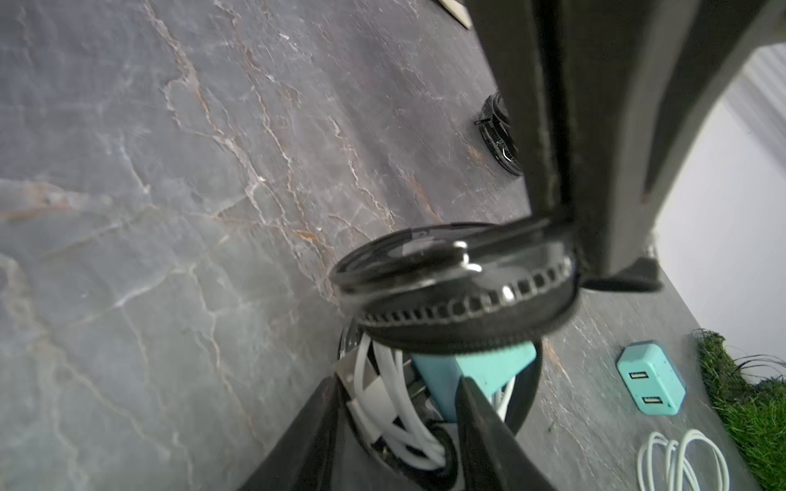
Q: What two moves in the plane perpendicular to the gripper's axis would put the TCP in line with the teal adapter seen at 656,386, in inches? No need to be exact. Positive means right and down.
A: +8, +4
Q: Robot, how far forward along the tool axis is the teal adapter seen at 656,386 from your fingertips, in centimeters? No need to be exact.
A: 8
